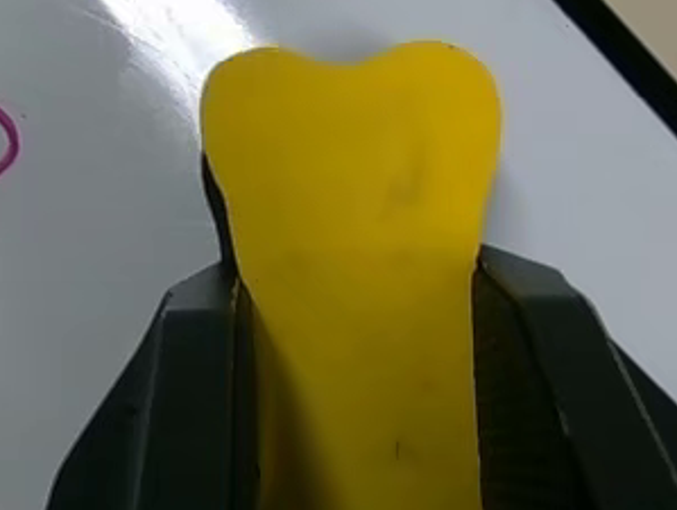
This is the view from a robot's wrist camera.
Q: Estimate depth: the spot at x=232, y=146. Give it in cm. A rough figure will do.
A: 9 cm
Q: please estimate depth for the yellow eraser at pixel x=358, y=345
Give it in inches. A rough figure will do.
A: 4 in
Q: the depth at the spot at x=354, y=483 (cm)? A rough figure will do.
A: 9 cm
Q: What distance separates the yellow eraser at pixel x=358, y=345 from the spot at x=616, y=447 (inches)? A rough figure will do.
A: 1 in
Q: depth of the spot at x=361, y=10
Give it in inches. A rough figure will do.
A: 5 in
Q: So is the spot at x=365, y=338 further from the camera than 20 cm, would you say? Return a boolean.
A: False
